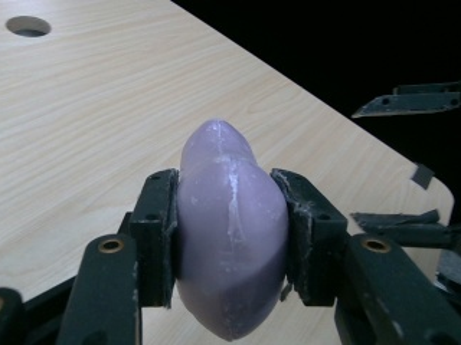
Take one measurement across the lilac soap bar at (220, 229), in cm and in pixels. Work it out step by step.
True size ≈ 2.7 cm
Endpoints: (179, 228), (286, 231)
Size in pixels = sqrt((286 - 179)^2 + (231 - 228)^2) = 107 px
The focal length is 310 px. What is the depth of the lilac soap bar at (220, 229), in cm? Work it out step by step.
Depth = focal length * true size / size in pixels = 310 * 2.7 / 107 = 7.8 cm
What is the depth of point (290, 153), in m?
0.370
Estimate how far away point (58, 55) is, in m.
0.374
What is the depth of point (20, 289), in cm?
20.2
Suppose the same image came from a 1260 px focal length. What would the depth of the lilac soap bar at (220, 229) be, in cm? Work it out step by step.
Depth = focal length * true size / size in pixels = 1260 * 2.7 / 107 = 31.8 cm
